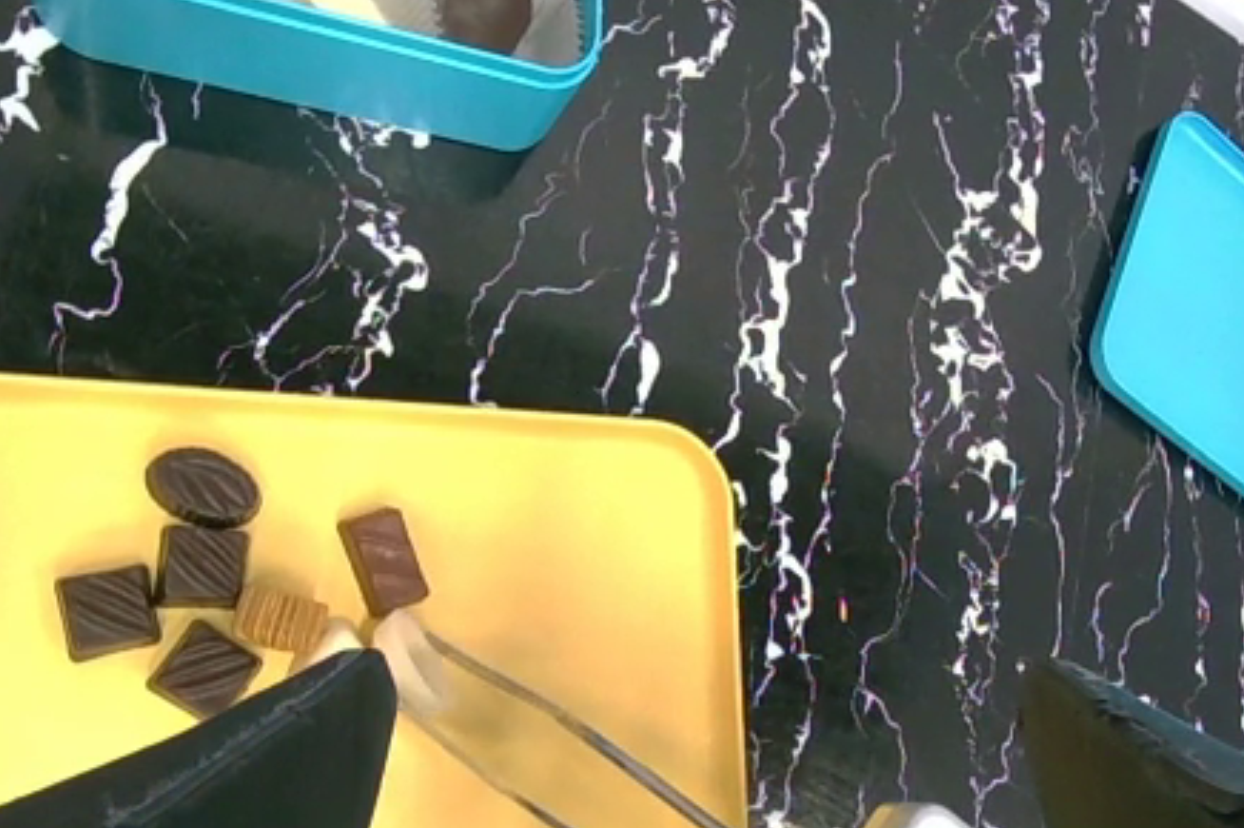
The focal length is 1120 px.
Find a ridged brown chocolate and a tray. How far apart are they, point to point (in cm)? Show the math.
Ridged brown chocolate: at (198, 486), depth ≈ 36.1 cm
Tray: at (574, 535), depth ≈ 43.2 cm
Offset in the image plane ≈ 11.5 cm
Depth offset = 43.2 - 36.1 = 7.1 cm
Total distance = sqrt(offset in the image plane^2 + depth offset^2) = sqrt(11.5^2 + 7.1^2) = 13.5 cm
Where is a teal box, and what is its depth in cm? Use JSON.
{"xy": [124, 12], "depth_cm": 35.1}
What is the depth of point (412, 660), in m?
0.39
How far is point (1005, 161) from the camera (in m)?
0.57
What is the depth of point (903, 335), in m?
0.52
